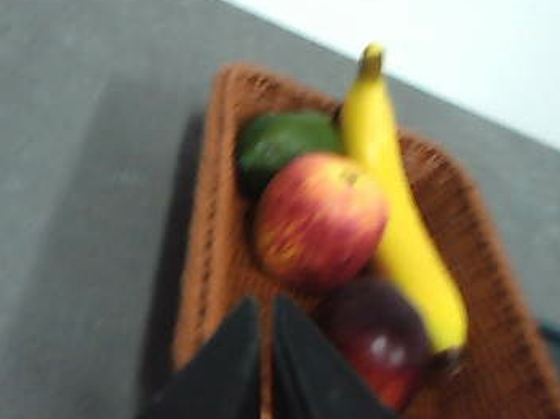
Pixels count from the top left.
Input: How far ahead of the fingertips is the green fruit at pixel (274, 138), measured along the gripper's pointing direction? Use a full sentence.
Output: In the gripper's forward direction, the gap from the tips to the green fruit at pixel (274, 138) measures 0.300 m.
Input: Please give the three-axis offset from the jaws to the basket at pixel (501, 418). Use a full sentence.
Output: In the end effector's own frame, reaching the basket at pixel (501, 418) takes a move of 0.113 m to the right, 0.179 m down and 0.181 m forward.
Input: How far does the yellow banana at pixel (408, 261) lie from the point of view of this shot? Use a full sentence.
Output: The picture puts the yellow banana at pixel (408, 261) at a depth of 0.408 m.
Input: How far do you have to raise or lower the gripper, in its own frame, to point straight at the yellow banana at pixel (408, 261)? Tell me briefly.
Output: Shift 0.134 m down.
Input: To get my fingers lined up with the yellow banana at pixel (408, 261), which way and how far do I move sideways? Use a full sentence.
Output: Seen from the wrist camera, the yellow banana at pixel (408, 261) is offset from the fingertips by 0.079 m to the right.
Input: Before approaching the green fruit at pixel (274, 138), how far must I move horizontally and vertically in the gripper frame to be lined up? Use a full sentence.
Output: It's 0.004 m to the right and 0.077 m down in the gripper's frame.
